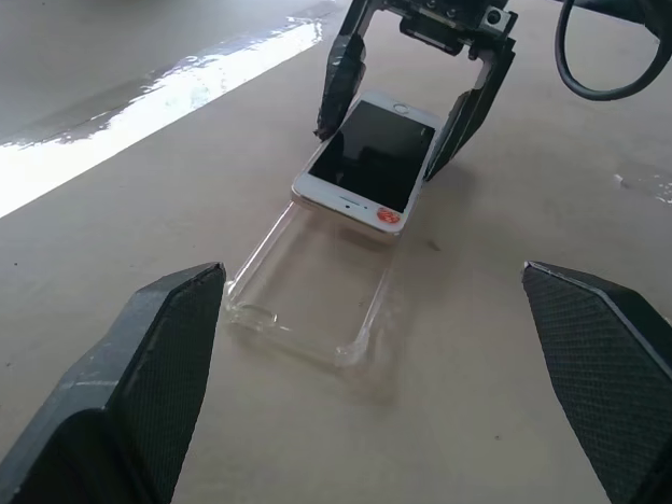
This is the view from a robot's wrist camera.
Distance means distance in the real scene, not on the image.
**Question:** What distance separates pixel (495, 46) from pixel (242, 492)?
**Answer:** About 21.6 centimetres

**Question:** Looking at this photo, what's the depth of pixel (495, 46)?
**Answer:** About 20.5 centimetres

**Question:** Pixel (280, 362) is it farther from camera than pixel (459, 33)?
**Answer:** No

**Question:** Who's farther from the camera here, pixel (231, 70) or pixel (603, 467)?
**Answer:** Pixel (231, 70)

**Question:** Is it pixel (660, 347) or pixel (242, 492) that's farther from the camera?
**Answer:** Pixel (242, 492)

